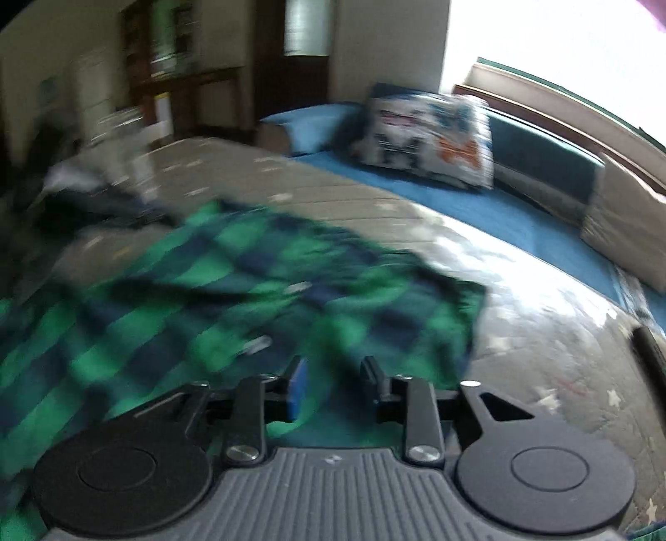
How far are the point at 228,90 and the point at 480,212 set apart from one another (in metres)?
2.513

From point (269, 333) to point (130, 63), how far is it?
5479 millimetres

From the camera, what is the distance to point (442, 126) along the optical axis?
4.210 feet

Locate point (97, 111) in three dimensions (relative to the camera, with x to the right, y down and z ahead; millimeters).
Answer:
(-3448, -2594, 2969)

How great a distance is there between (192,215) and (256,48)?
257.6 cm

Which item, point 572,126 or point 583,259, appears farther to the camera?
point 572,126

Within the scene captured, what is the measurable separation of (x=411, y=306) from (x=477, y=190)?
4.309 feet

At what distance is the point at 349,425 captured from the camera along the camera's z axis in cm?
20.1

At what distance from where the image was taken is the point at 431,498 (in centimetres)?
4.5

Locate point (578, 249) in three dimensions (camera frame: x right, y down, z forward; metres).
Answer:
(1.131, -0.183, 1.085)

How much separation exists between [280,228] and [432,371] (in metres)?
0.238

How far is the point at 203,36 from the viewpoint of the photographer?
2.118 m

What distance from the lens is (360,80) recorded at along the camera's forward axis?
171.3cm

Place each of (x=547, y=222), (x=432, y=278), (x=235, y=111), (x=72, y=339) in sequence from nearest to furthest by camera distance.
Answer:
(x=72, y=339), (x=432, y=278), (x=547, y=222), (x=235, y=111)

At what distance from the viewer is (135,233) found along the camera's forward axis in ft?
1.167

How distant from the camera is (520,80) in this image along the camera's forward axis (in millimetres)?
1540

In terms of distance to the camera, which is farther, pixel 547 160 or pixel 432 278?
pixel 547 160

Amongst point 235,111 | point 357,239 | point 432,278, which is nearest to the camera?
point 432,278

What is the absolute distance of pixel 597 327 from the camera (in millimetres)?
285

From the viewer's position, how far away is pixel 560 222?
1246 millimetres

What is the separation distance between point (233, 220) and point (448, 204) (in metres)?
1.057

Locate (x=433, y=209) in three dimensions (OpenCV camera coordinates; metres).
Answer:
(0.397, -0.315, 1.149)

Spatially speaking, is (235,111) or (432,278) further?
(235,111)
